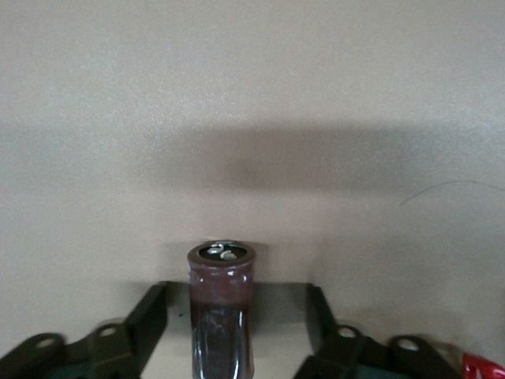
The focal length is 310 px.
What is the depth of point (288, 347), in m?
0.159
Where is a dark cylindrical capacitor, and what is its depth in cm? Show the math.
Pixel: (222, 264)
Opposite edges: (191, 309), (248, 309)
Apparent span = 248 - 191 = 57 px
Physical span ≈ 2.4 cm
Depth = focal length × physical span / apparent span = 310 × 2.4 / 57 = 13.1 cm
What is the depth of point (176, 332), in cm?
16.0
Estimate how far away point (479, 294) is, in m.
0.151
